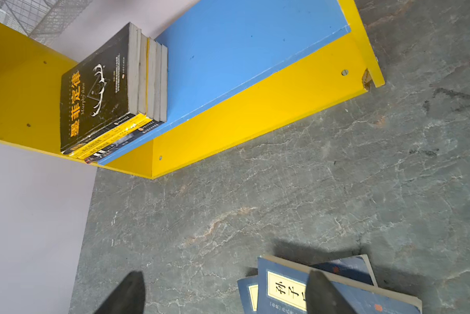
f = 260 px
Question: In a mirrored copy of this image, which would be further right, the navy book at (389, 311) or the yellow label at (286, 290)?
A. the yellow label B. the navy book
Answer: A

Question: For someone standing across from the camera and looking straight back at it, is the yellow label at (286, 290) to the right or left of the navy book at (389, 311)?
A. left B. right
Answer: B

